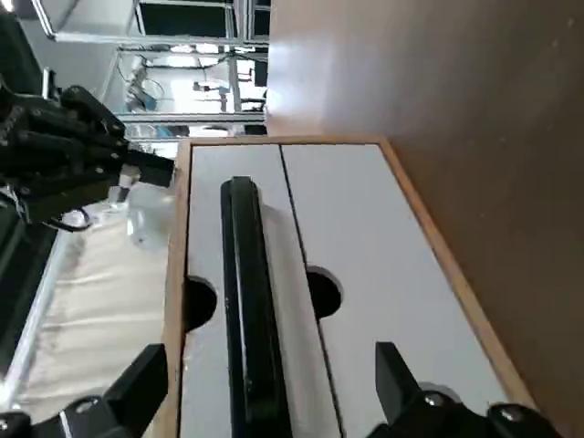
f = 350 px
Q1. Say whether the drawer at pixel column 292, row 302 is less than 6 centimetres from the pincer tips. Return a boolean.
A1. false

